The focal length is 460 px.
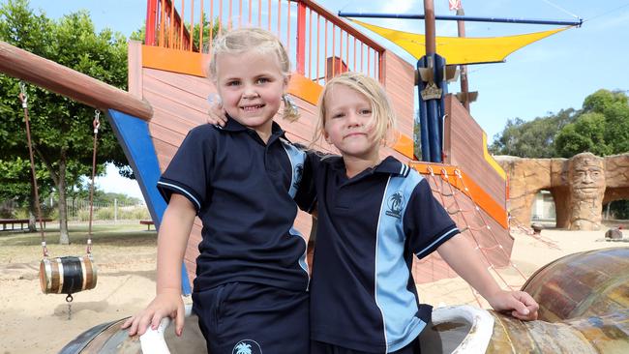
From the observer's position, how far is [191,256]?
386 centimetres

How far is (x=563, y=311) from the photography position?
5.49 feet

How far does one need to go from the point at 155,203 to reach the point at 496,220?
445 centimetres

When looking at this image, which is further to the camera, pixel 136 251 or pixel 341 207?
pixel 136 251

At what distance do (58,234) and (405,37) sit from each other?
1327 centimetres

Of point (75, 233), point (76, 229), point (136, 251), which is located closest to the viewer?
point (136, 251)

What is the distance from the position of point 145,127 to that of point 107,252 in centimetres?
544

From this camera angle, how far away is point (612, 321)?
3.39 ft

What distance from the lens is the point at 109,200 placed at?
4941cm

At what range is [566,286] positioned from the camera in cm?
176

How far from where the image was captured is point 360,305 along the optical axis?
40.1 inches

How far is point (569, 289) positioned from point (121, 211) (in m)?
36.1

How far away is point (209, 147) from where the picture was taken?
112 cm

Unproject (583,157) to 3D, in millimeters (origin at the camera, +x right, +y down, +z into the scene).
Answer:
(10210, -754, 17516)

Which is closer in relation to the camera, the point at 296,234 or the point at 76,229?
the point at 296,234

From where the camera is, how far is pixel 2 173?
16594 mm

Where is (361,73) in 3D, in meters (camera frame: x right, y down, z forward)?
(0.12, -0.27, 1.22)

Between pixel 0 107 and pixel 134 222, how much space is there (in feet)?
70.8

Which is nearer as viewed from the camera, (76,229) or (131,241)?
(131,241)

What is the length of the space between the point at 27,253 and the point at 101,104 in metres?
6.40

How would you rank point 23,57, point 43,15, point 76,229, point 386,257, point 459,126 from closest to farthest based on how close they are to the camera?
point 386,257 < point 23,57 < point 459,126 < point 43,15 < point 76,229

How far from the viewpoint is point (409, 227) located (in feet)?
3.63

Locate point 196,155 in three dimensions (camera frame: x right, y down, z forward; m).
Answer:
(-0.28, -0.05, 1.09)
